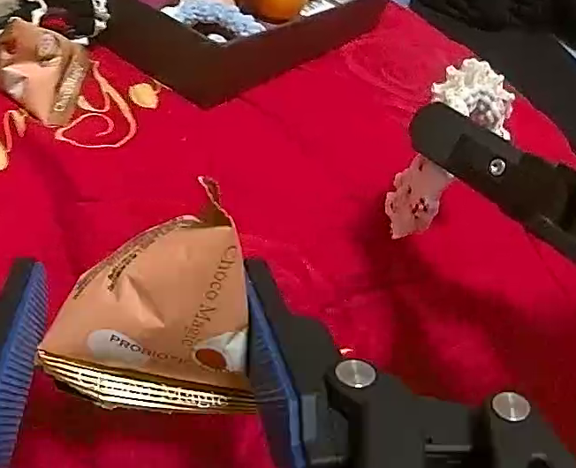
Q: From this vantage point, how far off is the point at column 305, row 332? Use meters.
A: 0.101 meters
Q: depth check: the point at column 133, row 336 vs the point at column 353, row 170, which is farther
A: the point at column 353, row 170
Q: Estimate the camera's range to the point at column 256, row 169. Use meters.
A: 0.246 meters
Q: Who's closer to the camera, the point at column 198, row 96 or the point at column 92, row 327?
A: the point at column 92, row 327
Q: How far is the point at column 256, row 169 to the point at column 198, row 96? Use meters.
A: 0.053 meters
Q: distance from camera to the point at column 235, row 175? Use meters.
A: 0.239 meters
